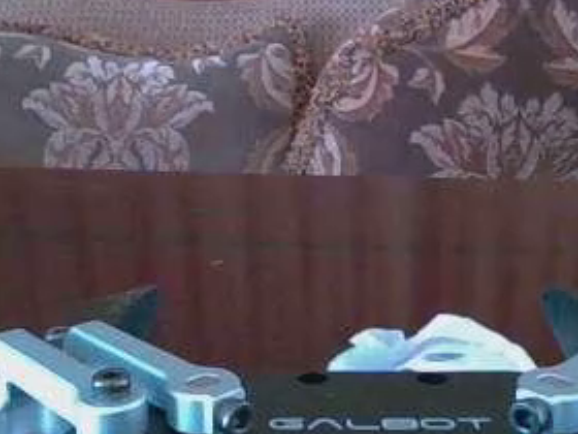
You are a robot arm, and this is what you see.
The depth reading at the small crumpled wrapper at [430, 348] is 234 millimeters.
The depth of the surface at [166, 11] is 1535 millimeters.
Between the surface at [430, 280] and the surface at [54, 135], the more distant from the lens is the surface at [54, 135].
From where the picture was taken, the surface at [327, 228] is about 351 millimeters away.
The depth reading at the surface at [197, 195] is 385 millimeters.
